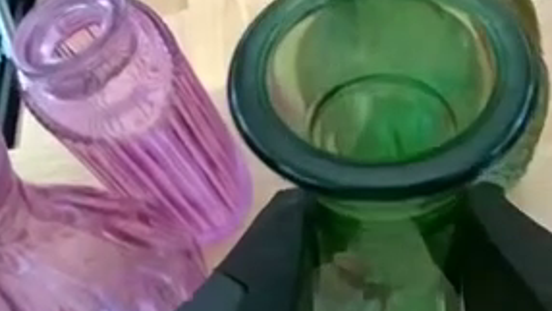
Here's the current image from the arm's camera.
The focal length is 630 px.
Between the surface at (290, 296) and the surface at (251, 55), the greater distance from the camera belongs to the surface at (251, 55).
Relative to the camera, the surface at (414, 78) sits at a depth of 0.10 metres.
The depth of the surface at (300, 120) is 0.10 metres.
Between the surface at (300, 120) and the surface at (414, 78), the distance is 0.02 metres.
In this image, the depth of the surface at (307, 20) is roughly 0.10 metres.
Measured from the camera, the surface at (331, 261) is 0.10 metres away.
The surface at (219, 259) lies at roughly 0.20 metres from the camera.
